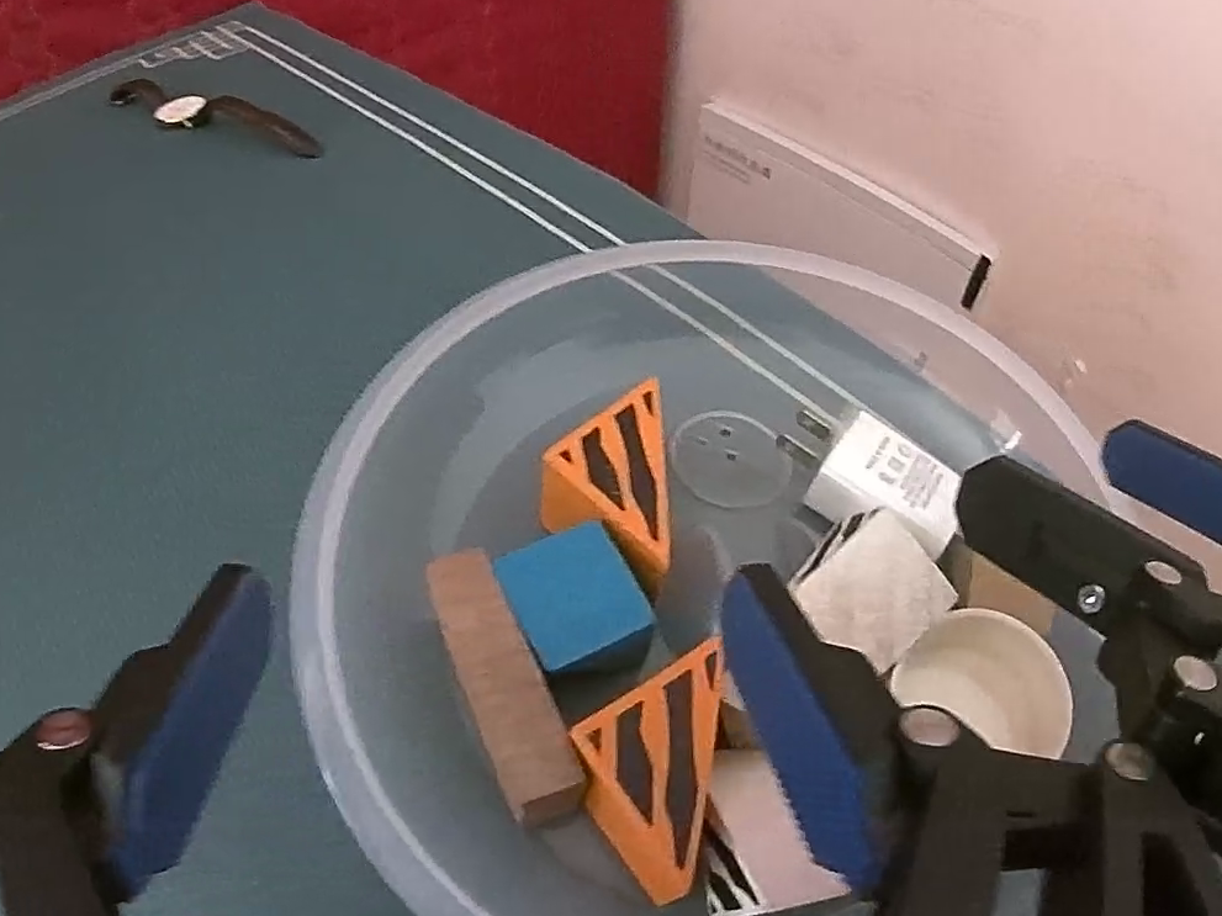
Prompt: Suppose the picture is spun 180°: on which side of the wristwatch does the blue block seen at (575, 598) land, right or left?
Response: left

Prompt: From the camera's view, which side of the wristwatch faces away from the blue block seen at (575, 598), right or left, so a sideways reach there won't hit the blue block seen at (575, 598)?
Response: left

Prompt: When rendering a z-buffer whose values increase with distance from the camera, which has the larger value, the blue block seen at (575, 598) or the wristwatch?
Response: the wristwatch

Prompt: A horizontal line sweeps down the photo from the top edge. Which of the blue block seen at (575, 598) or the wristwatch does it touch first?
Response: the wristwatch

